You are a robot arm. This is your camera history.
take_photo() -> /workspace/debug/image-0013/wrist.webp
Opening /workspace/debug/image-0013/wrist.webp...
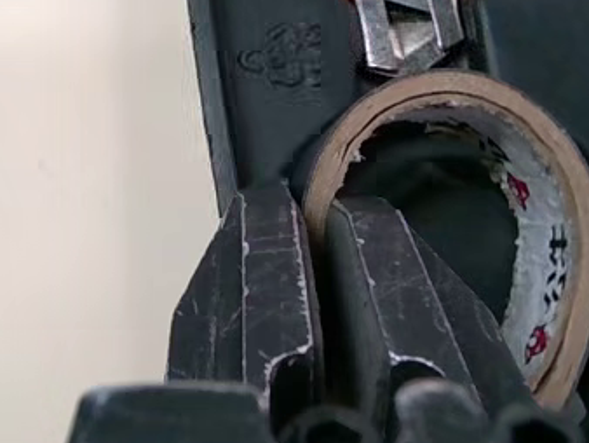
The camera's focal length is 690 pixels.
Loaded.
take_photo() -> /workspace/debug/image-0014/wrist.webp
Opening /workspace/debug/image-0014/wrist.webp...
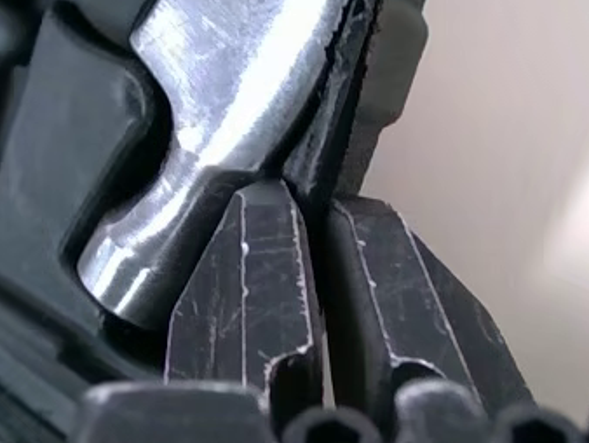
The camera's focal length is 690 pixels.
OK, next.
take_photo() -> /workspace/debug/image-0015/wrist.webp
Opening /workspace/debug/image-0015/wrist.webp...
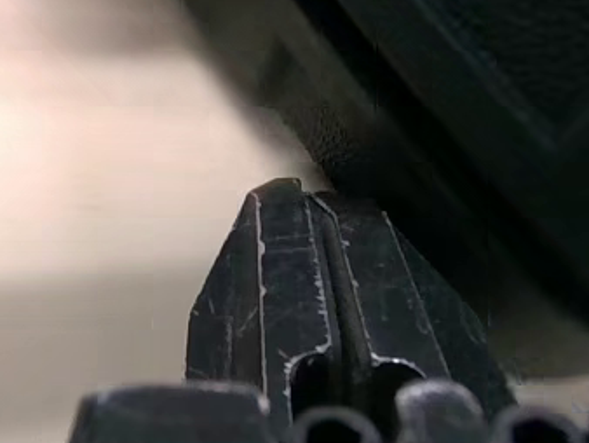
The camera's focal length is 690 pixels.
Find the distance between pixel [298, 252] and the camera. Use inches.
That's 2.8 inches.
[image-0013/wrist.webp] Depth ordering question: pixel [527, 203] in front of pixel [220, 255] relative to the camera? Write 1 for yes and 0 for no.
0
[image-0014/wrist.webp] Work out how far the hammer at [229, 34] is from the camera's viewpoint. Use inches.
Close to 3.6 inches.
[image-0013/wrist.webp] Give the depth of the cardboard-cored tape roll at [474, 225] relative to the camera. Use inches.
Close to 4.4 inches.
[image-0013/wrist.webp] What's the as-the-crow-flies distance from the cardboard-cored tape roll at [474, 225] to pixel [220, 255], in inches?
Looks like 2.0 inches.
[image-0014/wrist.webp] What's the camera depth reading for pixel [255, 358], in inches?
Its depth is about 2.3 inches.
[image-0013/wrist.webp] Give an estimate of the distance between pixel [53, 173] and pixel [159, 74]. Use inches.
Around 1.1 inches, point to point.
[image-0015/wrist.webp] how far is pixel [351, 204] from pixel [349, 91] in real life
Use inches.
0.5 inches
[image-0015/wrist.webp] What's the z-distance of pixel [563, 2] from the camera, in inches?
The camera is 2.5 inches from pixel [563, 2].
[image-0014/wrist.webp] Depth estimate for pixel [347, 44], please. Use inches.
About 3.4 inches from the camera.
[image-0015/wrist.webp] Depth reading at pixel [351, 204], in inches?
I'd estimate 3.1 inches.
